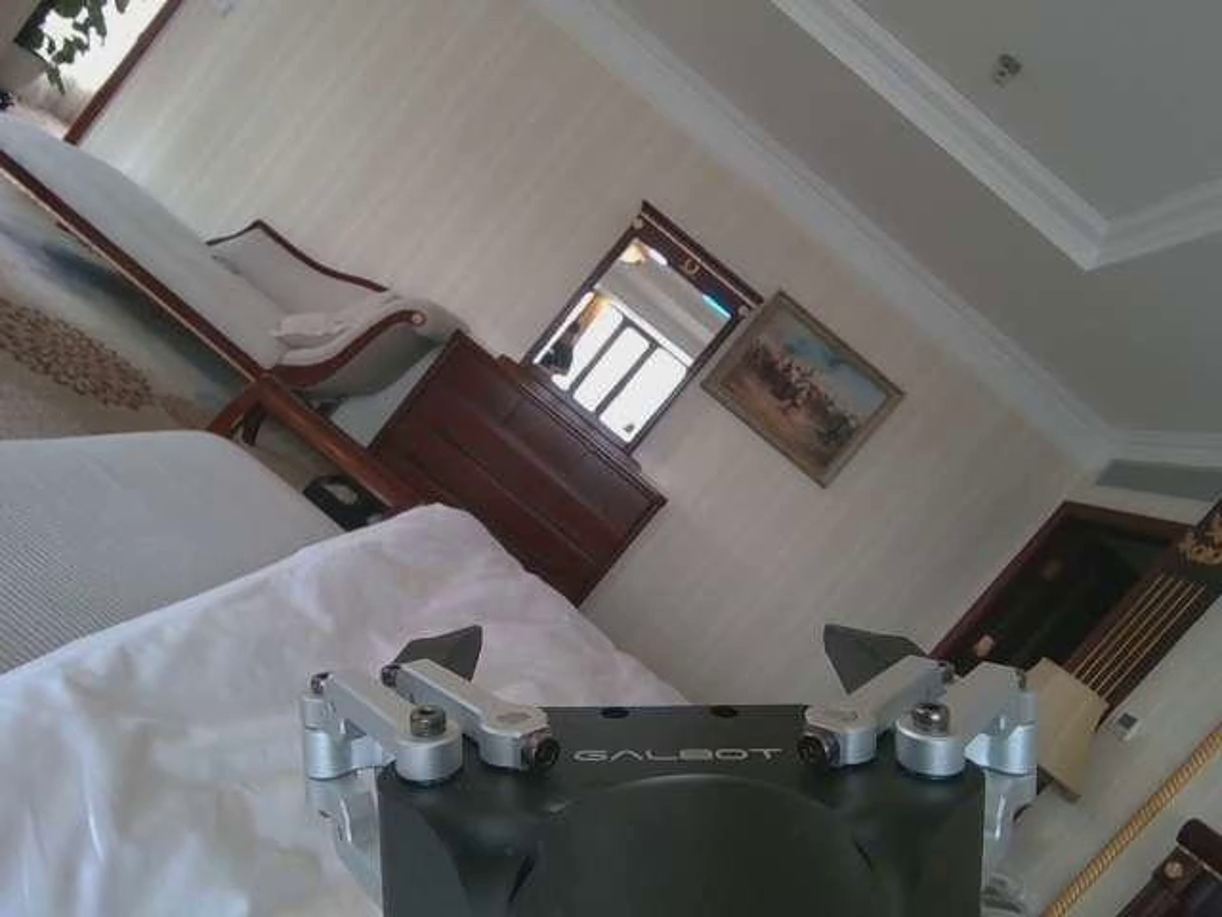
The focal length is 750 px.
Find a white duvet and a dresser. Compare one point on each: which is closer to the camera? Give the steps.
White duvet: pixel (155, 797), depth ≈ 52.0 cm
Dresser: pixel (482, 440), depth ≈ 328.7 cm
Compare the depths: 52.0 < 328.7
Closer: white duvet
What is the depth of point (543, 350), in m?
3.657
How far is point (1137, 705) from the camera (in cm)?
251.0
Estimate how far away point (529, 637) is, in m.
1.371
